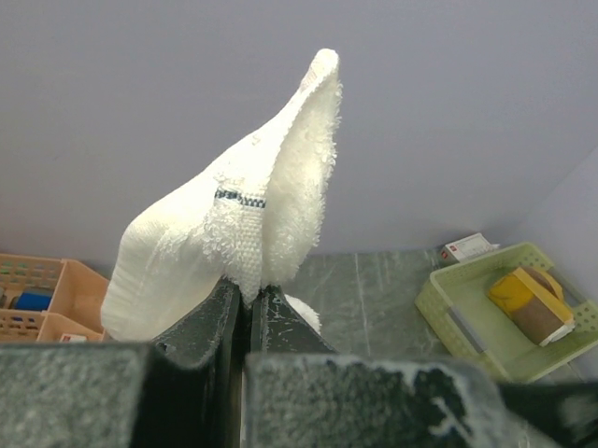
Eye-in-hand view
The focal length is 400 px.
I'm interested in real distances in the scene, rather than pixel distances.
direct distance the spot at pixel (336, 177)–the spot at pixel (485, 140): 24.7 cm
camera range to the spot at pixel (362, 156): 61.6 cm
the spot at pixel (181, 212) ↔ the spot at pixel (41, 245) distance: 56.0 cm
